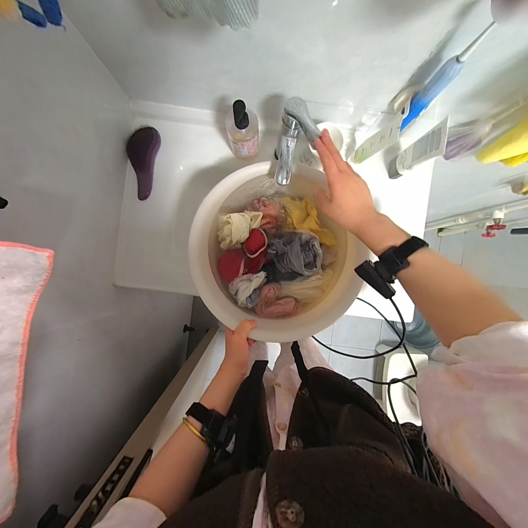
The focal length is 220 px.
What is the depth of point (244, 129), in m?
0.467
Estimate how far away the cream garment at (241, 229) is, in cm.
50.9
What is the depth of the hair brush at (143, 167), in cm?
57.6
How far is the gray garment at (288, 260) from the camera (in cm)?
51.0
